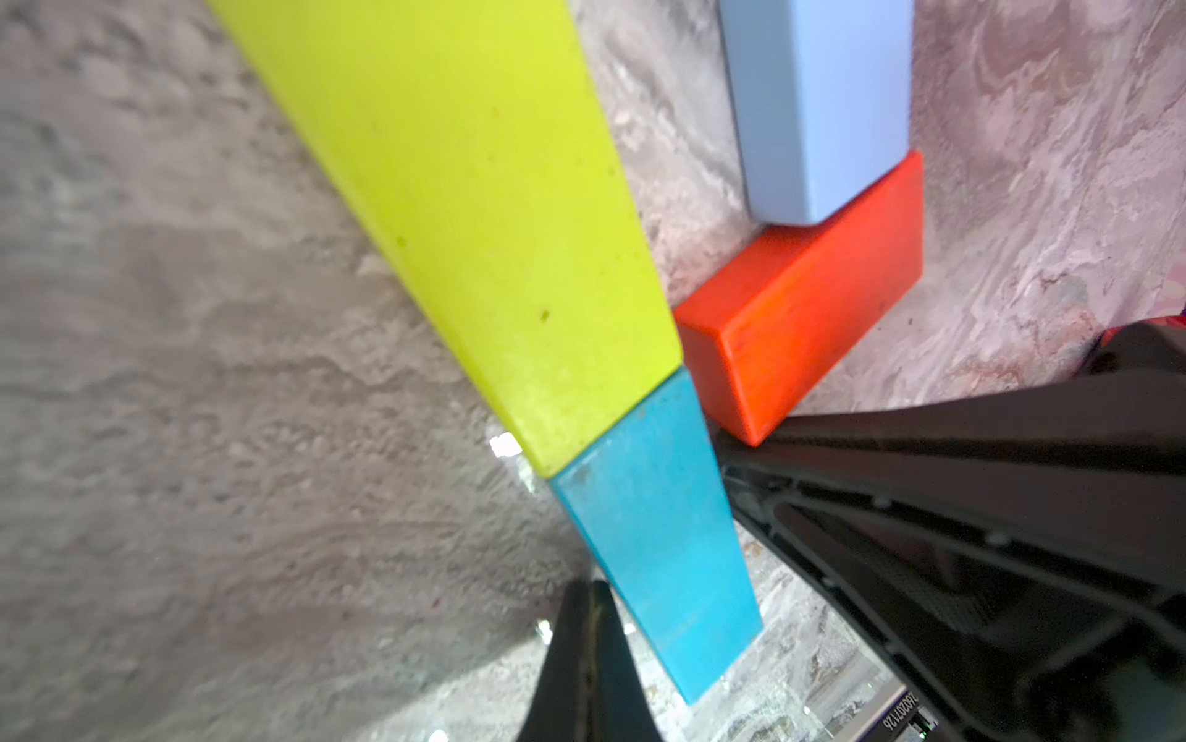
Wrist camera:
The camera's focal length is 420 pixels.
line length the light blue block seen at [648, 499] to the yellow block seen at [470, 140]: 5.9 centimetres.
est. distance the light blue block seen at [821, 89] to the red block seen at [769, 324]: 3.6 centimetres.
